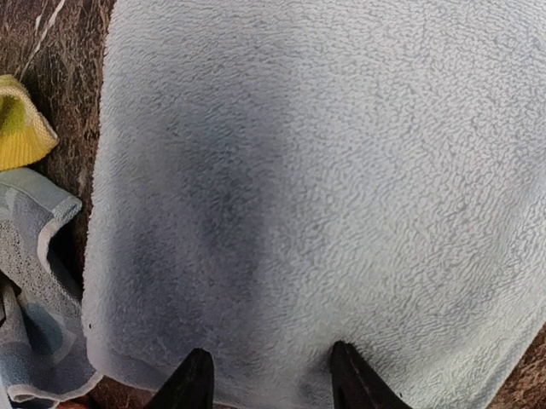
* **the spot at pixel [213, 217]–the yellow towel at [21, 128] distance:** 0.125 metres
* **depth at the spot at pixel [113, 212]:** 0.100 metres
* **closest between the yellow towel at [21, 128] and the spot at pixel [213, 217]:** the spot at pixel [213, 217]
